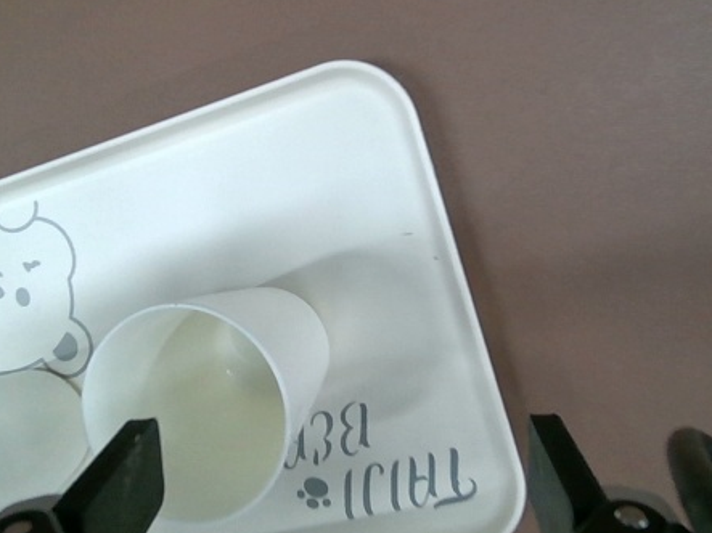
Query: what depth is the cup at (225, 366) at
Use a full sentence.
Result: Judging by eye, the cup at (225, 366) is 29.0 cm from the camera.
Query: Relative to my gripper, is the tray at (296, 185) on the left or the right? Use a full sentence.
Result: With respect to the fingers, the tray is located on the left.
Query: Test item: indicate whether the cup at (225, 366) is located left or right of the gripper. Use a full sentence.
Result: Compared with the jaws, the cup at (225, 366) is off to the left.
Query: How far forward, along the gripper's axis, is the tray from the tips of the jaws? Use a full sentence.
Result: Along the tool axis, the tray sits beyond the tool tip by 12.6 cm.
Query: in my own camera frame should I move up or down so I'm pointing straight at the tray
Use a full sentence.
Result: Going by the hand-eye camera, the hand must shift toward the tray up.
